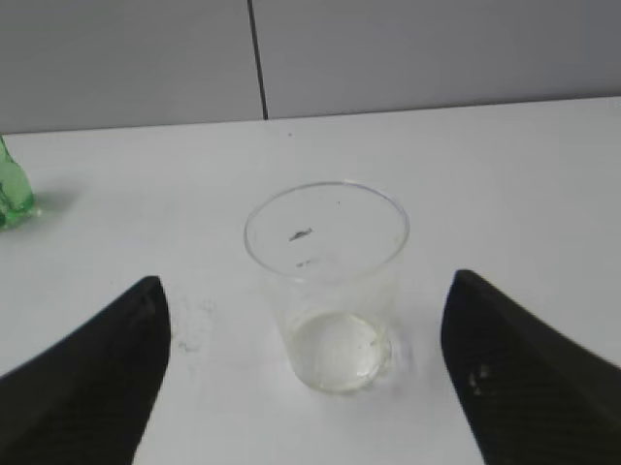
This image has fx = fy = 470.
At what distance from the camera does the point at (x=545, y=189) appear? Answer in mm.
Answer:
approximately 371 mm
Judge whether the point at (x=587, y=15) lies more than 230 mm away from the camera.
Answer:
yes
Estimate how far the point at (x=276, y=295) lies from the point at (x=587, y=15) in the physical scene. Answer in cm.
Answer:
approximately 42.3 cm
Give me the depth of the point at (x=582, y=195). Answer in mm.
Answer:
approximately 362 mm
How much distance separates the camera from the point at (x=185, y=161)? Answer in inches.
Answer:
approximately 17.8 in
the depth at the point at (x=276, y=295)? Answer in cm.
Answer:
approximately 20.9 cm
